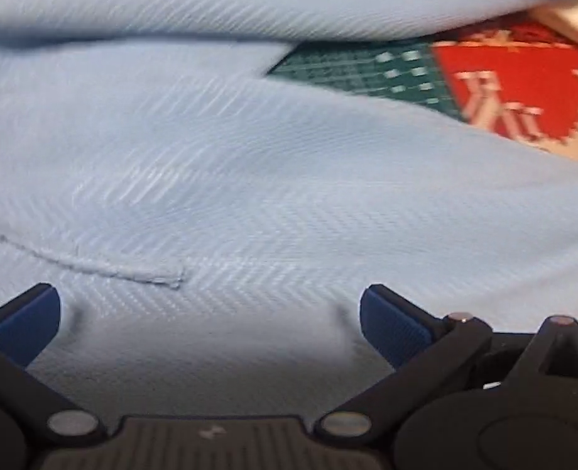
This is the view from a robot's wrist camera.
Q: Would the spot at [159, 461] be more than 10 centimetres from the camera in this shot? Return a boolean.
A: false
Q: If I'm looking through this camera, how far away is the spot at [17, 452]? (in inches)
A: approximately 1.9 inches
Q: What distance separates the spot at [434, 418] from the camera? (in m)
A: approximately 0.063 metres
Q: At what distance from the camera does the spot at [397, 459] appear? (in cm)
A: approximately 5.7 centimetres
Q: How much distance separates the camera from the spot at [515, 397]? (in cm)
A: approximately 6.6 centimetres
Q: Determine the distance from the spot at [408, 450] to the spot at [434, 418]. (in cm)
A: approximately 0.8 centimetres
